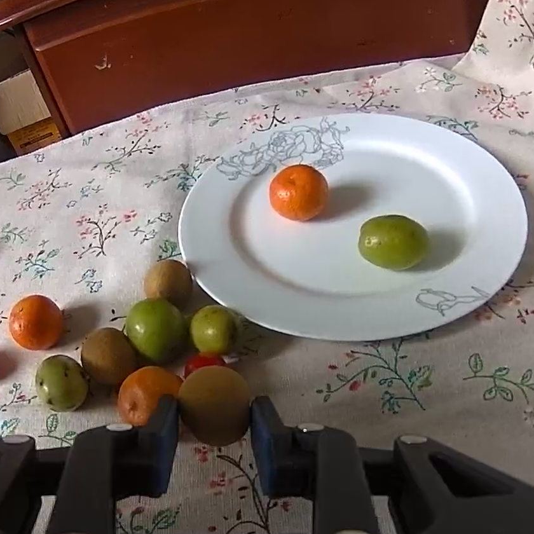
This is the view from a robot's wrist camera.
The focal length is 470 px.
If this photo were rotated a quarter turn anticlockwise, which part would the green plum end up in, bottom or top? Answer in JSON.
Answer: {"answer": "top"}
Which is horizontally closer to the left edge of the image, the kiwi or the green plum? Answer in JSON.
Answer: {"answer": "the kiwi"}
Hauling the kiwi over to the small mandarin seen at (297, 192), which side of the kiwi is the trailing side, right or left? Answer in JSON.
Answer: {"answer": "left"}
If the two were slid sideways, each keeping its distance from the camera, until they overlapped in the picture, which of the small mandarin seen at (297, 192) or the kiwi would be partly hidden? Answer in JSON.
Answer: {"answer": "the small mandarin"}
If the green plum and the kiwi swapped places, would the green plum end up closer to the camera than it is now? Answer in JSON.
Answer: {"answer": "yes"}
